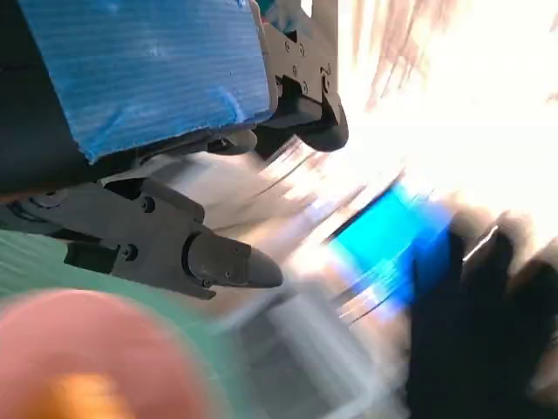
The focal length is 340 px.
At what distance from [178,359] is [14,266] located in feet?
0.662

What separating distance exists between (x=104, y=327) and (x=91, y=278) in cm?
18.0

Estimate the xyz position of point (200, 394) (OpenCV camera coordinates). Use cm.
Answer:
(-6.7, 15.8, 29.4)

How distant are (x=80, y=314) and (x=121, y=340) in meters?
0.049

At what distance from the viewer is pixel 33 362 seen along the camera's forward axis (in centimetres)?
24.5

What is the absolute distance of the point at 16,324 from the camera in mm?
212

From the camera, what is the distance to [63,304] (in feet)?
0.797

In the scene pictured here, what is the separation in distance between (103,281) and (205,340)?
0.200 metres

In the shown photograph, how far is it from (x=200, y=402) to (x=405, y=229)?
0.924 meters

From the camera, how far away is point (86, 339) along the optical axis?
27.5 cm

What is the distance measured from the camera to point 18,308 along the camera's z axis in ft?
0.682

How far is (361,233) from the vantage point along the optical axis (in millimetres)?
1126

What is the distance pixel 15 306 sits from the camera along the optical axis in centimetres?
20.6

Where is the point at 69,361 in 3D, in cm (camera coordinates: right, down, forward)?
(-16.9, 12.1, 27.4)

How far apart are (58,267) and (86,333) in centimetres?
16.6

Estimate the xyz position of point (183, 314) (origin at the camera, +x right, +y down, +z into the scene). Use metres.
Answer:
(-0.155, 0.169, 0.560)

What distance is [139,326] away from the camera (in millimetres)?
296

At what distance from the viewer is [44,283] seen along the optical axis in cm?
36.6

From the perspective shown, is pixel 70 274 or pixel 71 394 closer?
pixel 71 394
